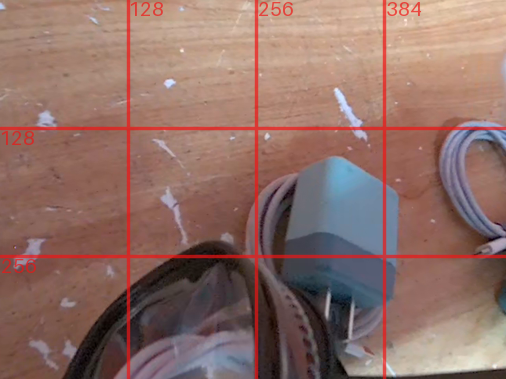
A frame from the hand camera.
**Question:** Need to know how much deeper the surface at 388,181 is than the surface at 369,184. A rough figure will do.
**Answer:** 5 cm

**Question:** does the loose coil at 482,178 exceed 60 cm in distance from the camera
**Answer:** No

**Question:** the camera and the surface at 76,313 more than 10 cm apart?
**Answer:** Yes

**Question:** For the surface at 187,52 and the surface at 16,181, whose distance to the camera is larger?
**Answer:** The surface at 187,52

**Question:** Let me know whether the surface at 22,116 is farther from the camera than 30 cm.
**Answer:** No

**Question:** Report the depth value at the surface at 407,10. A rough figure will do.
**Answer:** 29 cm

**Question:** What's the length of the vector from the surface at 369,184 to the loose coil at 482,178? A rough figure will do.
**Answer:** 11 cm

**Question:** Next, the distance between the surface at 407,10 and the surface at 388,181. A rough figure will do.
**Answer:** 10 cm

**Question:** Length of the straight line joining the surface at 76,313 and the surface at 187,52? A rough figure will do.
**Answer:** 11 cm

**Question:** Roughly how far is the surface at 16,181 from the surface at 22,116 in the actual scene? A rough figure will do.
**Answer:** 2 cm

